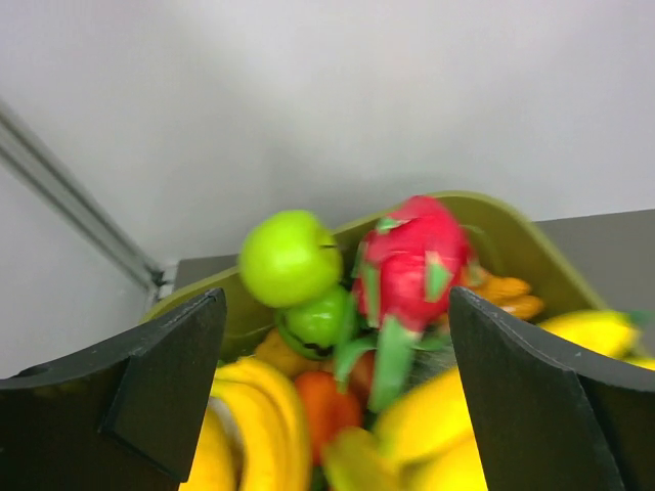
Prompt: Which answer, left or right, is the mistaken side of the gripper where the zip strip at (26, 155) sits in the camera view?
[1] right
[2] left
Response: 1

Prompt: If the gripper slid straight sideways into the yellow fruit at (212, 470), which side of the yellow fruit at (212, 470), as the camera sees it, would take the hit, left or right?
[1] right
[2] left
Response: 1

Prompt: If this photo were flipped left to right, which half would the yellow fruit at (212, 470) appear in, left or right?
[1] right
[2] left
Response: 1

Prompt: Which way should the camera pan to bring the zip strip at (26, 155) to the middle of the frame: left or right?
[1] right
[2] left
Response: 2

